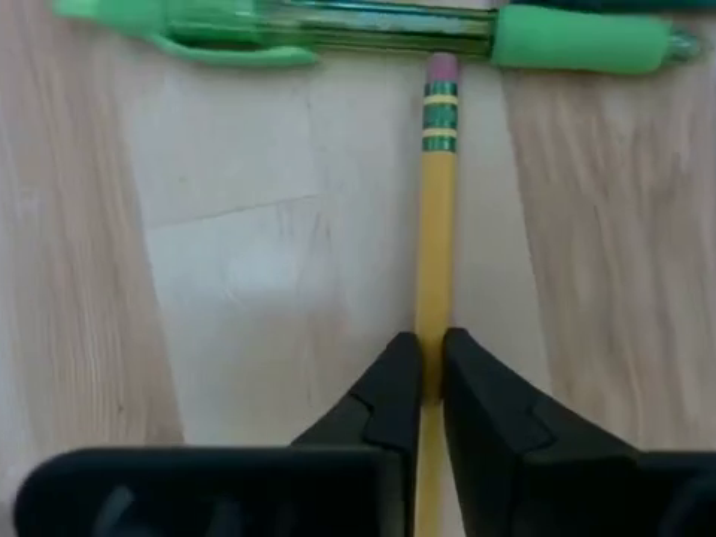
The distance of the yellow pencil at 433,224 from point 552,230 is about 2 centimeters.
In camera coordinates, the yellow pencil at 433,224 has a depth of 9 centimeters.
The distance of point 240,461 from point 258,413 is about 6 centimeters.
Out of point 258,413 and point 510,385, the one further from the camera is point 258,413.
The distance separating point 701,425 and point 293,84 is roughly 10 centimeters.
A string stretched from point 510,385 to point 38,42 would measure 11 centimeters.
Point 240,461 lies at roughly 4 centimeters from the camera.
